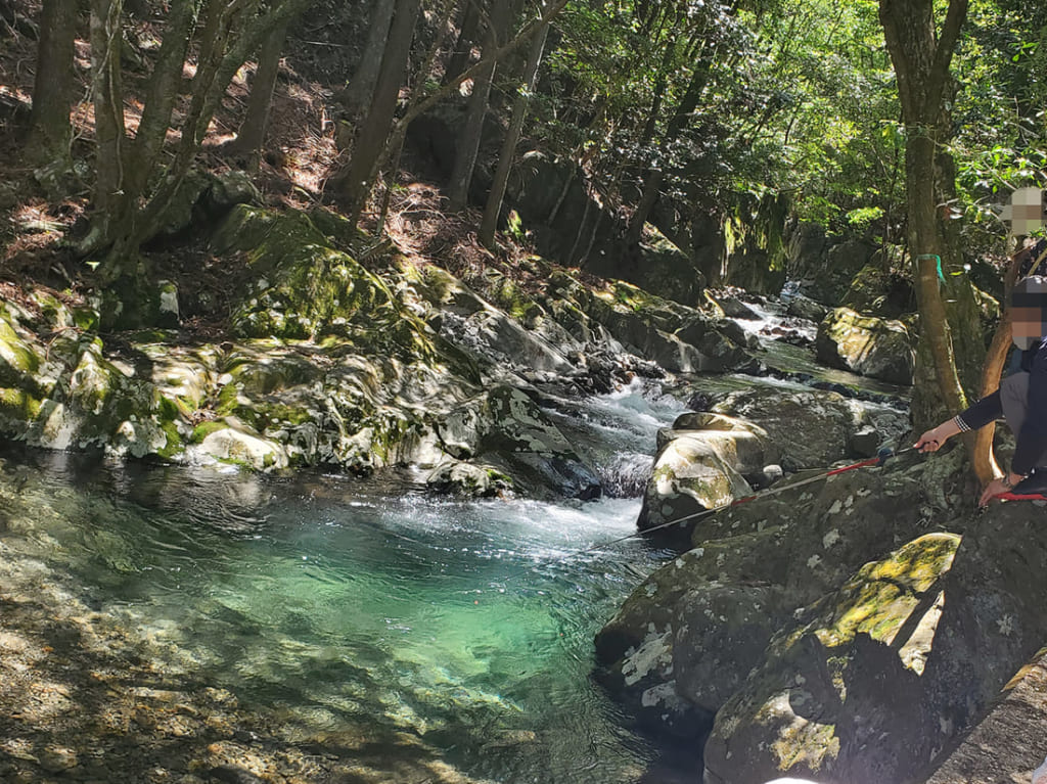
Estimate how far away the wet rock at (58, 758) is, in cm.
330.7
